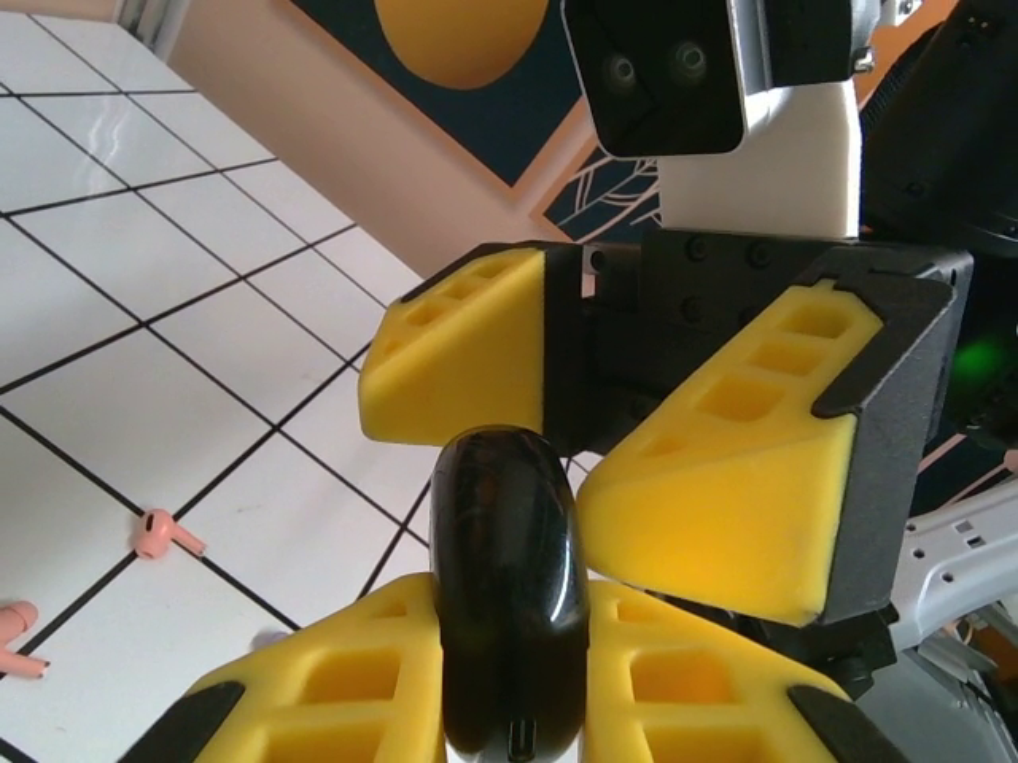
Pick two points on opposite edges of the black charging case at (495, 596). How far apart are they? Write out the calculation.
True span: about 1.8 cm
Edge pixels: (435, 601), (584, 590)
Apparent span = sqrt((584 - 435)^2 + (601 - 590)^2) = 149 px
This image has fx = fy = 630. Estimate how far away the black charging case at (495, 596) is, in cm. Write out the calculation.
Distance from the camera = focal length * true span / apparent span = 630 * 1.8 / 149 = 7.6 cm
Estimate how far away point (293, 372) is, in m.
0.430
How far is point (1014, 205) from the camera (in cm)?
16.9
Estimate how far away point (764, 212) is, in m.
0.155
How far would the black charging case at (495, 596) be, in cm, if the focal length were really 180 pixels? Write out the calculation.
Distance from the camera = focal length * true span / apparent span = 180 * 1.8 / 149 = 2.2 cm
